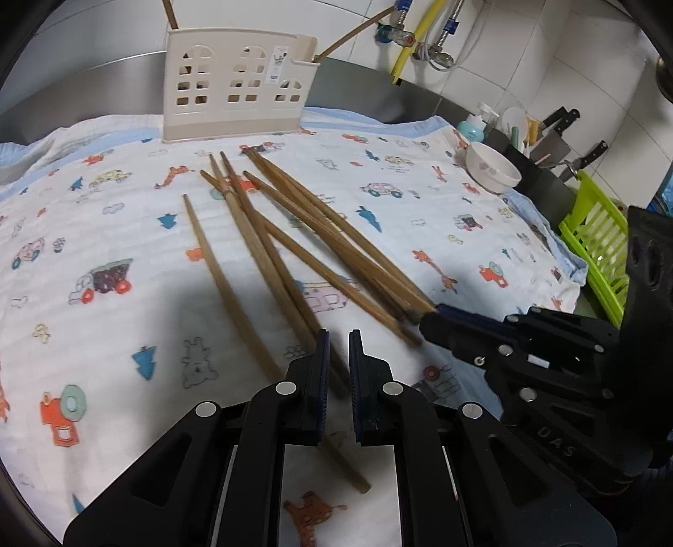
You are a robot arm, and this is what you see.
| point 403,316 depth estimate | 172 millimetres |
| point 328,442 z distance from camera | 110 millimetres |
| point 185,391 or point 319,425 farther away | Point 185,391 |
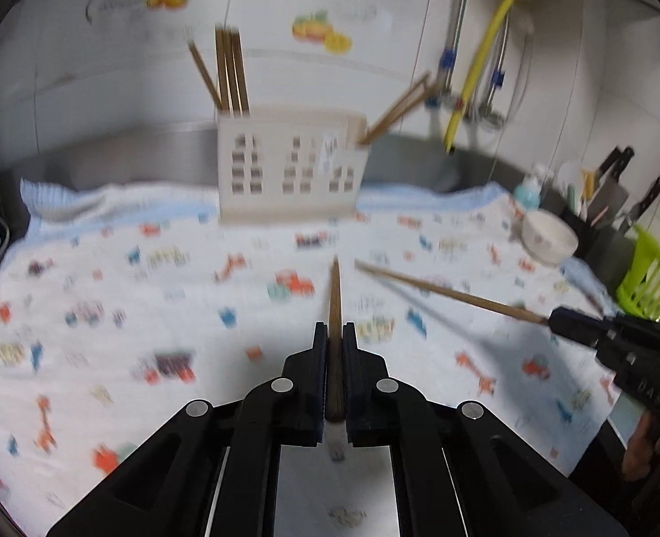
| point 345,472 depth estimate | 142 millimetres |
| point 532,115 z distance from camera | 450 millimetres |
| point 440,234 or point 98,253 farther away | Point 440,234 |
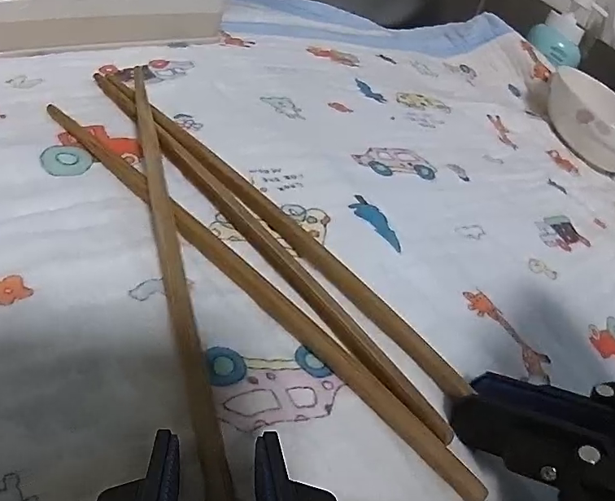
| point 19,430 depth estimate | 106 millimetres |
| point 273,478 z distance from camera | 93 millimetres |
| point 352,51 or point 377,98 farther away | Point 352,51 |
